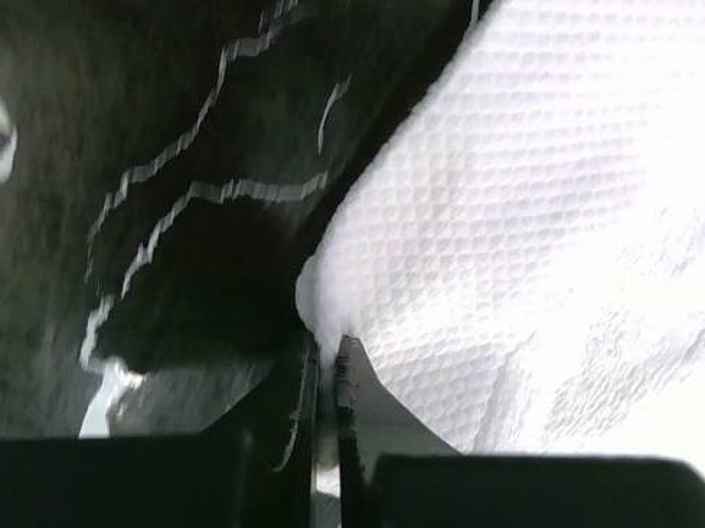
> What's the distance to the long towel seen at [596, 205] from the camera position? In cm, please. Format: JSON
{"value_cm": 15.6}
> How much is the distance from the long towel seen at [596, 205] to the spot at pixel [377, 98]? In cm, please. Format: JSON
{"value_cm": 6.9}
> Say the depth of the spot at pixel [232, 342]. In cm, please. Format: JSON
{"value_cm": 14.4}
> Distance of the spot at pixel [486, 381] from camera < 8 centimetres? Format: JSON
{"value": false}
